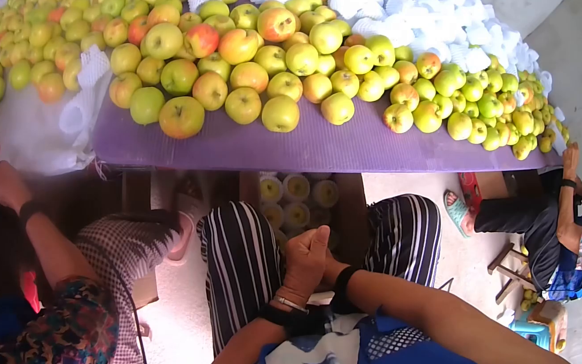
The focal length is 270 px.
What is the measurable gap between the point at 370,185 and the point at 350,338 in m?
0.804

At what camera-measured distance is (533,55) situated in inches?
30.95

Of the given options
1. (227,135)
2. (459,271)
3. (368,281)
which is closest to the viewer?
(368,281)

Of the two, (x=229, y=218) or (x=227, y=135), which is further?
(x=227, y=135)

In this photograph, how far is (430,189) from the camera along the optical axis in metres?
1.070

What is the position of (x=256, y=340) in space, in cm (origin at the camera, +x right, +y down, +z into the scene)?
(-4.6, 21.5, 32.1)

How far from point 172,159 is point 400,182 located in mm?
937

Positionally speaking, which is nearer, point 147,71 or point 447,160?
point 147,71

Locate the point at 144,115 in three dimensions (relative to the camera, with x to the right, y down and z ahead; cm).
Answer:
(-24.5, -10.8, 39.6)

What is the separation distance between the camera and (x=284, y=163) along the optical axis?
1.536ft

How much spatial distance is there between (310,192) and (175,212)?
0.405 m

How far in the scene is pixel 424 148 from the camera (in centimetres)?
55.8

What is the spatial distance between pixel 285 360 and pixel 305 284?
0.118 m

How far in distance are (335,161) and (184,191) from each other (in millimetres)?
521

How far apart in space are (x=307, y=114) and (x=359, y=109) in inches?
4.47

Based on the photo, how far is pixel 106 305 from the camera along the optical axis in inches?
10.29

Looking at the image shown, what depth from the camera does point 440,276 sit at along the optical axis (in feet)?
3.146

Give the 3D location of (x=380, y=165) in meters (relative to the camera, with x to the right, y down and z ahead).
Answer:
(0.174, -0.031, 0.514)

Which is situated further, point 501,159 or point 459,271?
point 459,271

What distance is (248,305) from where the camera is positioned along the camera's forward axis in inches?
14.39

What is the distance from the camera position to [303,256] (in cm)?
37.2

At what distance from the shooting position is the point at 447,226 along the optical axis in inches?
39.96

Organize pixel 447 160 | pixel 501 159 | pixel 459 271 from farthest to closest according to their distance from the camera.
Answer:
pixel 459 271, pixel 501 159, pixel 447 160
